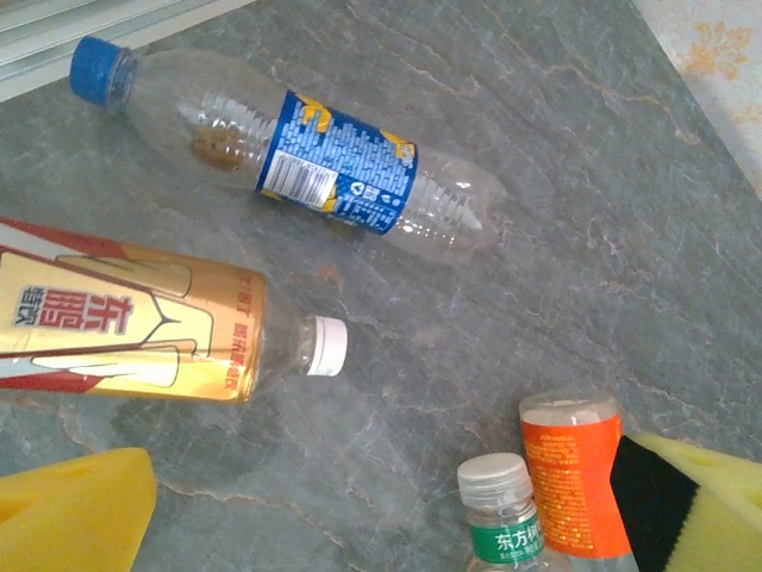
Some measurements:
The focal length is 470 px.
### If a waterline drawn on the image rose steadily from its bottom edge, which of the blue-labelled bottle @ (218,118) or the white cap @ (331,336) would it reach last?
the blue-labelled bottle

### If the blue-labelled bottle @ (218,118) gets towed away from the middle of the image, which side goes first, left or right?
left

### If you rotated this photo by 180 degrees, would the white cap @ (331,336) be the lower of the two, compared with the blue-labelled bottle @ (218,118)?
no

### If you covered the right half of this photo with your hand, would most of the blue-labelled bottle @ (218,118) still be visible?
yes

